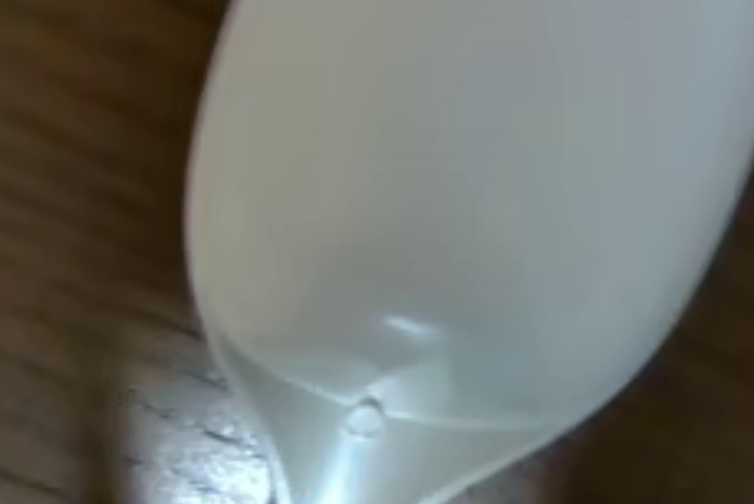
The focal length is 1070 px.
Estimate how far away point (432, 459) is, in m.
0.087
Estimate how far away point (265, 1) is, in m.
0.073
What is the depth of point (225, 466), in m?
0.090
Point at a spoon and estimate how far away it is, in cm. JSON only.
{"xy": [505, 41], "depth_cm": 7.2}
